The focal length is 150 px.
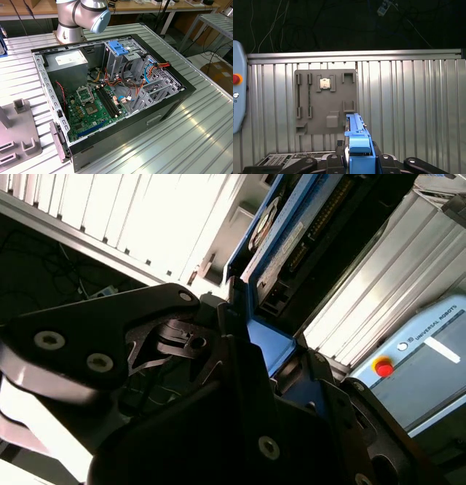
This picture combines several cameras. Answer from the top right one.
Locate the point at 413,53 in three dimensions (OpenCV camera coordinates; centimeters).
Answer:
(22.5, -11.9, 50.7)

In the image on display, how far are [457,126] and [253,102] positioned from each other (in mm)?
711

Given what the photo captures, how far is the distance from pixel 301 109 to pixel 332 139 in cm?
14.5

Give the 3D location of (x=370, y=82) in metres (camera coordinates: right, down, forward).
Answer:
(0.073, -0.014, 0.500)

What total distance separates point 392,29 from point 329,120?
125.0cm

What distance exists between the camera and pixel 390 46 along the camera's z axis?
1.342 metres

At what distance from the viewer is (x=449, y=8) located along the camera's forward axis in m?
1.364

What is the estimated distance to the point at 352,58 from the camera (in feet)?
1.640

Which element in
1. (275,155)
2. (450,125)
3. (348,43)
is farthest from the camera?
(348,43)

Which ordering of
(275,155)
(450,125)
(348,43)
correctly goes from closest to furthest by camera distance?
(275,155), (450,125), (348,43)

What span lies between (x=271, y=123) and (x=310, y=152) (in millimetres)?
164

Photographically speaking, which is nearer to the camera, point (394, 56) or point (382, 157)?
point (382, 157)

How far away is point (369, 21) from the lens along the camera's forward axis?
52.27 inches

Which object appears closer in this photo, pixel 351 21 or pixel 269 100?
pixel 269 100

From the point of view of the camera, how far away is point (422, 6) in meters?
1.351

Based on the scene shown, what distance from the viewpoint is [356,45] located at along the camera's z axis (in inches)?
52.02

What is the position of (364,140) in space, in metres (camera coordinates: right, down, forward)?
(0.012, 0.044, 0.118)

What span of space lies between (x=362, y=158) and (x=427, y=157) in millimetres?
508

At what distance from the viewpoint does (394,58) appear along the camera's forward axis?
505 mm

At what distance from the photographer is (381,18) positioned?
1.333 metres

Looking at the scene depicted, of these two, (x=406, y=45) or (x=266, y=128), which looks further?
(x=406, y=45)

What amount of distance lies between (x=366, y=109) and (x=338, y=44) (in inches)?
37.41

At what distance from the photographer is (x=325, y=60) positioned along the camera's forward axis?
495 mm
